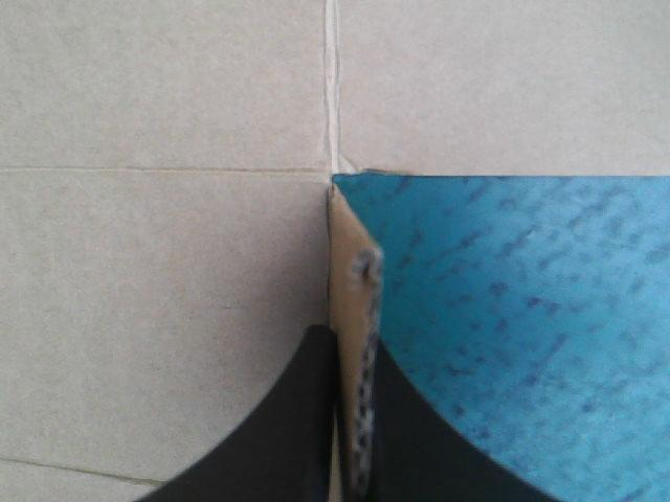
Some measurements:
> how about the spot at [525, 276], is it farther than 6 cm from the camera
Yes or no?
yes
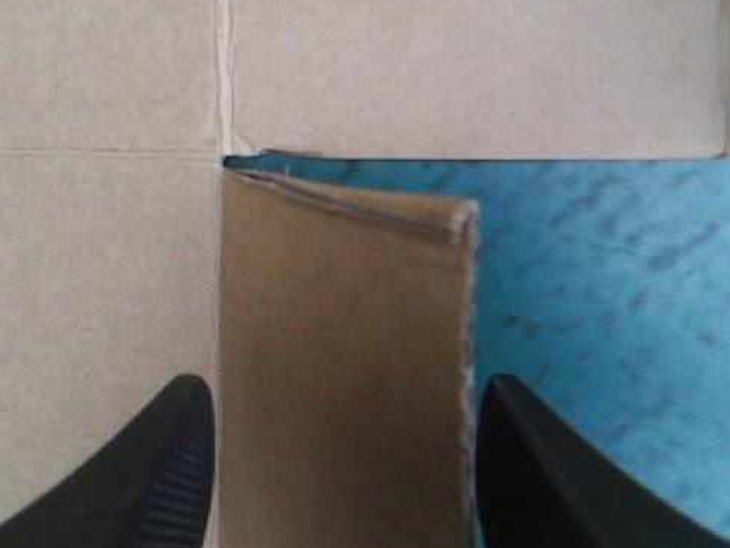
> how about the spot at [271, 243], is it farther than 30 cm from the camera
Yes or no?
no
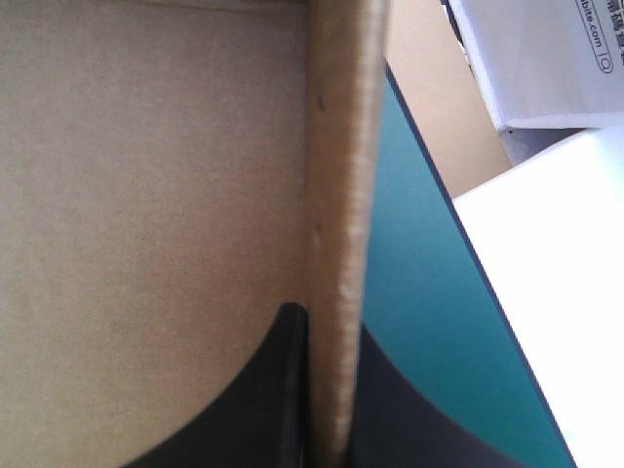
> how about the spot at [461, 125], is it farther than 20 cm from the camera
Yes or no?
yes
